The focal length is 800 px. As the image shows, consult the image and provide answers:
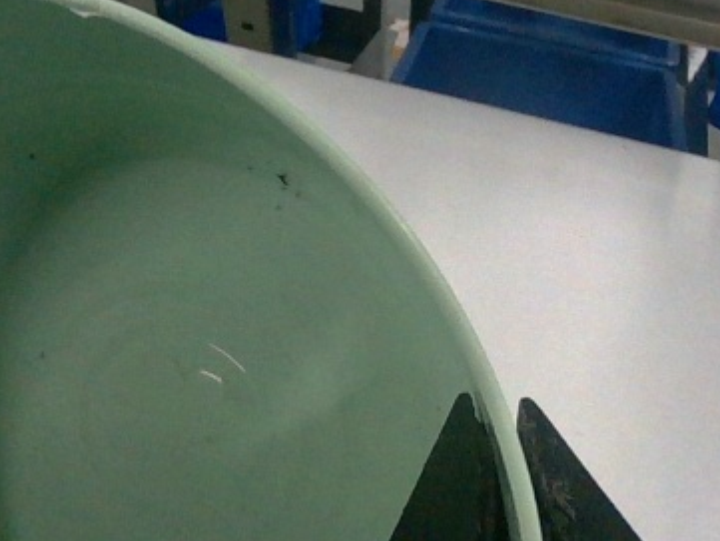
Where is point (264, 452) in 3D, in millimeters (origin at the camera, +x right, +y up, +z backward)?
(-14, -26, -117)

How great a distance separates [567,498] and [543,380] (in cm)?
34.2

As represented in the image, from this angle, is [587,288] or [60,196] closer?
[60,196]

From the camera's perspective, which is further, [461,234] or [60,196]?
[461,234]

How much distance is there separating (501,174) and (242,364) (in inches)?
16.03

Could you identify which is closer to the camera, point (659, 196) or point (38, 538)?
point (38, 538)

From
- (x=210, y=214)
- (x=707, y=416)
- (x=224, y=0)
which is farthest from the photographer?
(x=224, y=0)

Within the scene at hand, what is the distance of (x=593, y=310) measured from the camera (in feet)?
1.429

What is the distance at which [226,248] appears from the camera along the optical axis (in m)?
0.114

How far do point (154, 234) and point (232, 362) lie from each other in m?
0.022

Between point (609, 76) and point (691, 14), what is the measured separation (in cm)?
61.1

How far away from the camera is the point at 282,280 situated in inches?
4.38

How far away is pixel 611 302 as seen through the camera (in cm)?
43.9

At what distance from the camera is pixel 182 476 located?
0.122 m

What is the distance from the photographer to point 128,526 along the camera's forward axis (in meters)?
0.125

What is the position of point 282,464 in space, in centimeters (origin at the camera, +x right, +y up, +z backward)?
(-1.1, -2.8, -11.6)

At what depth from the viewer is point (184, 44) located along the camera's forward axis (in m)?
0.075

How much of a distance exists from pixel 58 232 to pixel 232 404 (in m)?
0.036

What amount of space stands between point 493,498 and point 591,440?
33.0 centimetres

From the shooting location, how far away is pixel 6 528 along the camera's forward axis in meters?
0.131

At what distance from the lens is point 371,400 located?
106 mm

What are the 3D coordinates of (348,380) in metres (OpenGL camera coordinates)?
(-0.001, -0.015, -0.109)

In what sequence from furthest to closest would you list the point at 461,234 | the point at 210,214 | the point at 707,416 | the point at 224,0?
the point at 224,0
the point at 461,234
the point at 707,416
the point at 210,214
